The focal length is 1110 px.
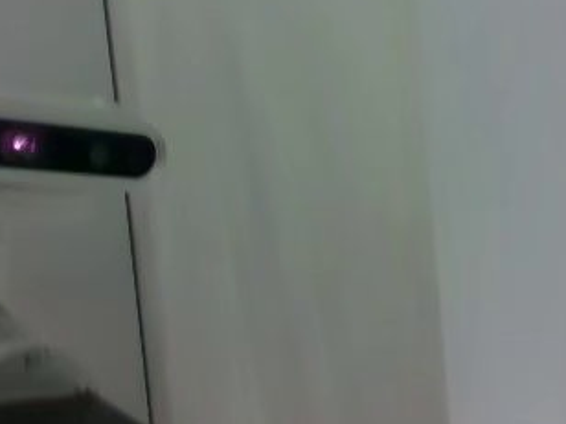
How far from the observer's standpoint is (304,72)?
1.399 m

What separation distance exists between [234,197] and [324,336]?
1.096 feet

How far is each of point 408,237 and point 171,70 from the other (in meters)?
0.803

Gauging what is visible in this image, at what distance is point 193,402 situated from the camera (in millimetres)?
1984

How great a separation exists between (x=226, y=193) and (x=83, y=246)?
58.6 centimetres

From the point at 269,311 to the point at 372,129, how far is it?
1.436ft

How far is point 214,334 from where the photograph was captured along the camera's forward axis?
6.003 feet

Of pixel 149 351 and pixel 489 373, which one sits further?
pixel 149 351

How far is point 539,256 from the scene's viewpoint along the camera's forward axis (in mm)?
738

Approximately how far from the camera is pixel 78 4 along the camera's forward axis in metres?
2.138

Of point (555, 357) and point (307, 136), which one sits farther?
point (307, 136)

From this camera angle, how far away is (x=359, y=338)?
1329 millimetres

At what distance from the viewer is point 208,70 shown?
67.48 inches

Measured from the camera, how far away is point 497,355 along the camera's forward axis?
0.802 metres

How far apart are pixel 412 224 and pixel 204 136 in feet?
2.162

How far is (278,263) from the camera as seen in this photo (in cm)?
154.2

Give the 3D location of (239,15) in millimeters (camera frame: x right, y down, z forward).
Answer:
(-62, -281, 1574)

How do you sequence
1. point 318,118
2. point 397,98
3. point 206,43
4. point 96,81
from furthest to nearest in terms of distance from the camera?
point 96,81 > point 206,43 > point 318,118 > point 397,98

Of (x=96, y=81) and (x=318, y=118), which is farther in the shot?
(x=96, y=81)

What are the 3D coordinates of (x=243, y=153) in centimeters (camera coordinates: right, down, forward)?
(-5.8, -8.6, 161.4)

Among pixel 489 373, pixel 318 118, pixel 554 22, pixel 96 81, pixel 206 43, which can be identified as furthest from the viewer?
pixel 96 81

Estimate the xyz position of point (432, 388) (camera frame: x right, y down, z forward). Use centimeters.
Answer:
(15.6, 18.4, 117.3)

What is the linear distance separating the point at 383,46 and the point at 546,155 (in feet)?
1.674
